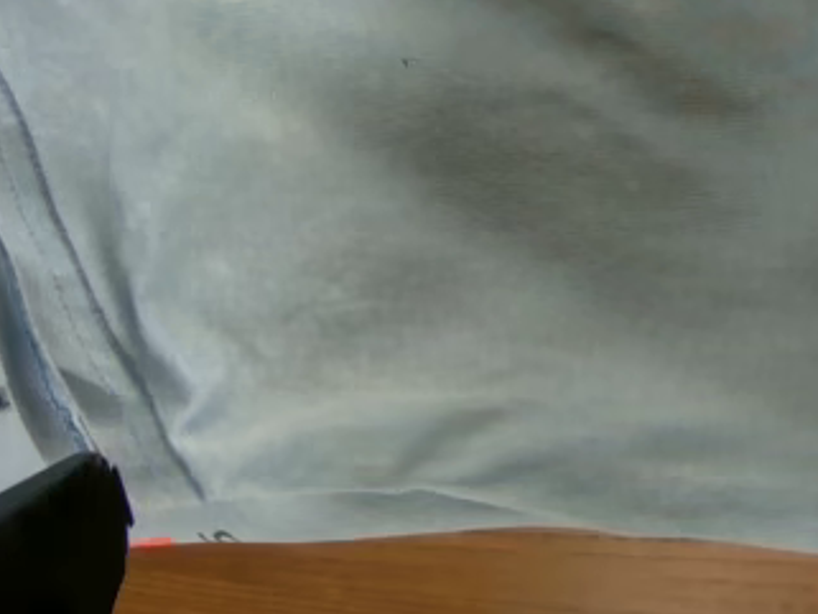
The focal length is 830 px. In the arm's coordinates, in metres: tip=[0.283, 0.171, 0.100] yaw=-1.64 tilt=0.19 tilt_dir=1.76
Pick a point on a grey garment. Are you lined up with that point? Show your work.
Grey garment: at (401, 141)
Where the gripper would land: (601, 134)
Offset right in the picture ≈ -0.048 m
Offset up in the picture ≈ -0.005 m
Picture right, in the arm's axes = (cos(yaw), sin(yaw)) = (cos(-1.64), sin(-1.64)) = (-0.069, -0.998)
Picture up, in the arm's axes = (-sin(yaw), cos(yaw)) = (0.998, -0.069)
Move = offset right × picture right + offset up × picture up = -0.048 × (-0.069, -0.998) + (-0.005) × (0.998, -0.069) = (-0.002, 0.048) m
New position = tip + move = (0.283, 0.171) + (-0.002, 0.048) = (0.281, 0.219) m
Distance to move = √((-0.002)² + 0.048²) = 0.048 m
Lined up (within 0.02 m)? 0.048 ≥ 0.02, so no
